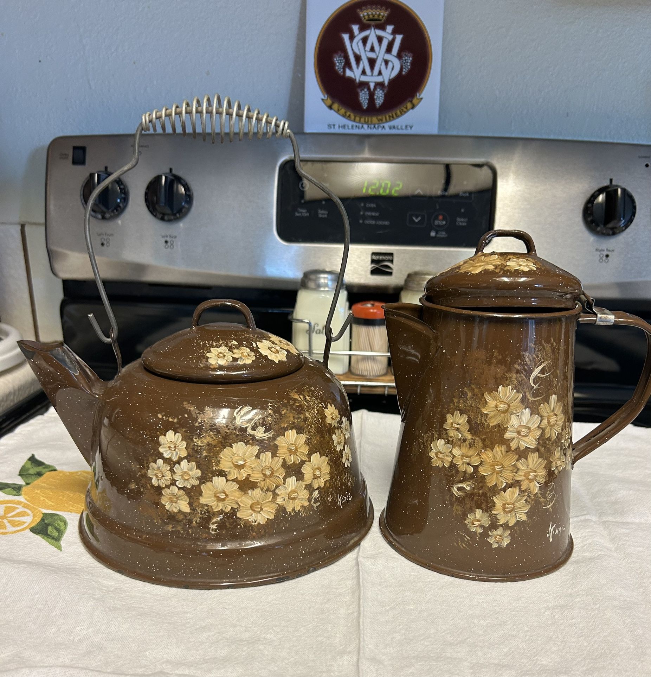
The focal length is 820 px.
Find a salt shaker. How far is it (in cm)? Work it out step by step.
Position in the image: (318, 313)
Edges: (313, 270), (333, 373)
Span in the image = sqrt((333 - 313)^2 + (373 - 270)^2) = 105 px
True span: about 10.9 cm
Depth = focal length * true span / span in the image = 820 * 10.9 / 105 = 85.1 cm
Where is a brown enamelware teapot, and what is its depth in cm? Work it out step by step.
Position in the image: (212, 438)
Edges: (151, 114), (239, 584)
Span in the image = sqrt((239 - 151)^2 + (584 - 114)^2) = 478 px
True span: about 32.4 cm
Depth = focal length * true span / span in the image = 820 * 32.4 / 478 = 55.6 cm
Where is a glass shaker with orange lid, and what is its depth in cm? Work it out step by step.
Position in the image: (369, 339)
Edges: (368, 301), (369, 375)
Span in the image = sqrt((369 - 368)^2 + (375 - 301)^2) = 74 px
True span: about 7.9 cm
Depth = focal length * true span / span in the image = 820 * 7.9 / 74 = 87.5 cm
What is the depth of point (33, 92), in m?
0.99
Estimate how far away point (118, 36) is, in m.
0.97
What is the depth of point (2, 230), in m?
1.01
